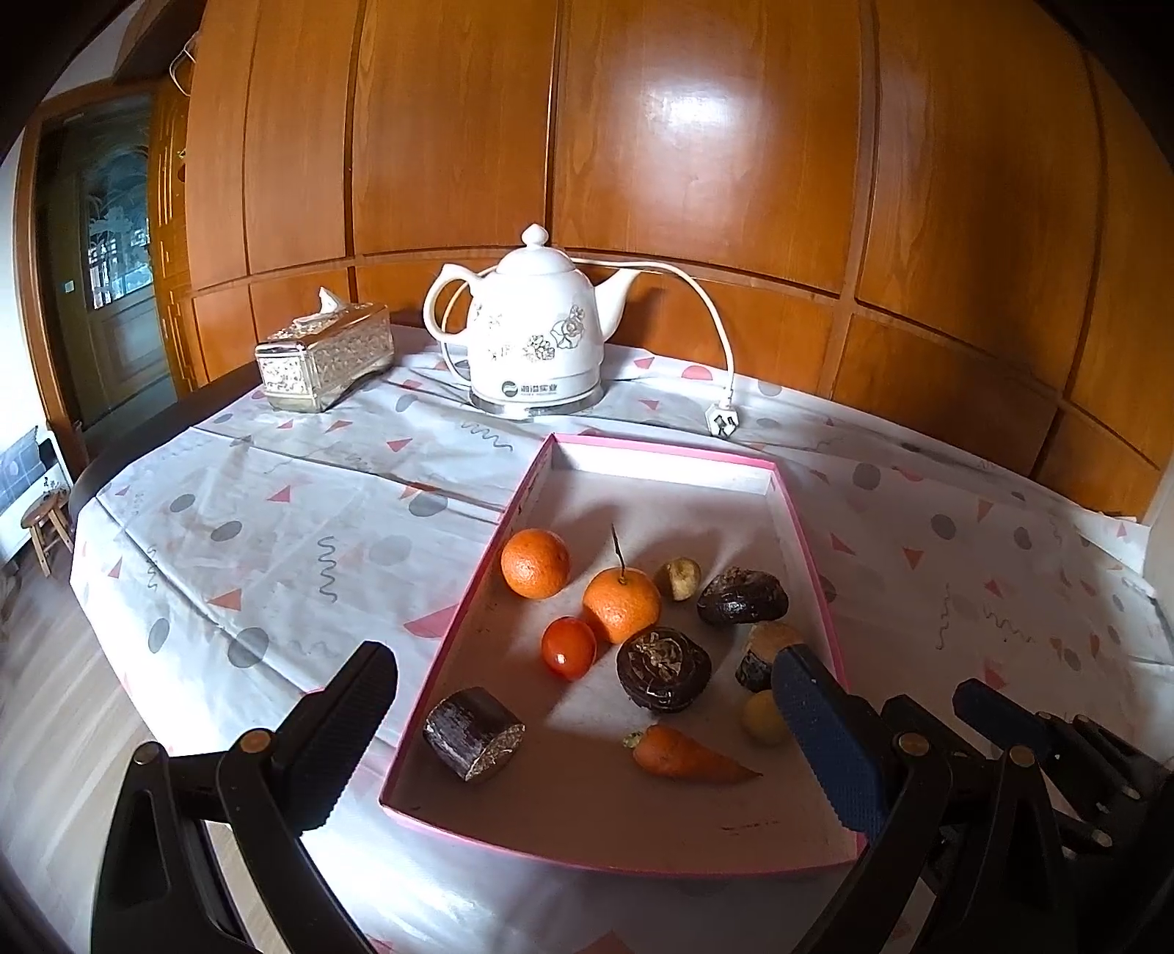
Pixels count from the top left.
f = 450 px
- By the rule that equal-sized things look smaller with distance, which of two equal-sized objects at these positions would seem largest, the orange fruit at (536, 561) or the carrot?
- the carrot
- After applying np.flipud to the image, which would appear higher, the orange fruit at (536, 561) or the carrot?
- the carrot
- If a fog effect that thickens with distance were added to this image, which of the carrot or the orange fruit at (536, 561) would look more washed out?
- the orange fruit
